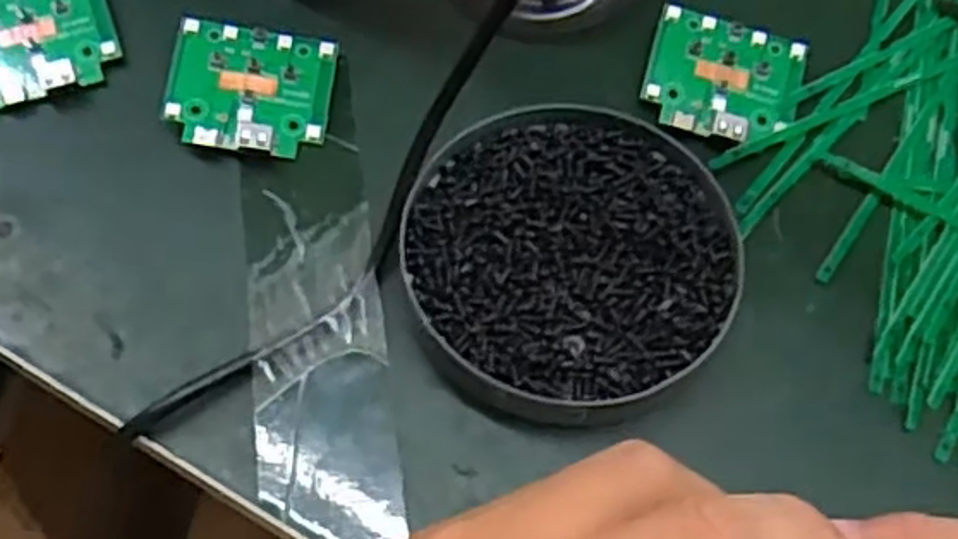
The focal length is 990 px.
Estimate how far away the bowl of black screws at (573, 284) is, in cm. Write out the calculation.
Opposite edges: (399, 264), (744, 264)
Real size ≈ 11.9 cm
Size in the image = 744 − 399 = 345 px
Distance = focal length × real size / size in the image = 990 × 11.9 / 345 = 34.1 cm
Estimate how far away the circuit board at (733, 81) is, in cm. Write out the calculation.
Opposite edges: (648, 57), (793, 100)
Real size ≈ 5.9 cm
Size in the image = √((793 − 648)² + (100 − 57)²) = 151 px
Distance = focal length × real size / size in the image = 990 × 5.9 / 151 = 38.7 cm
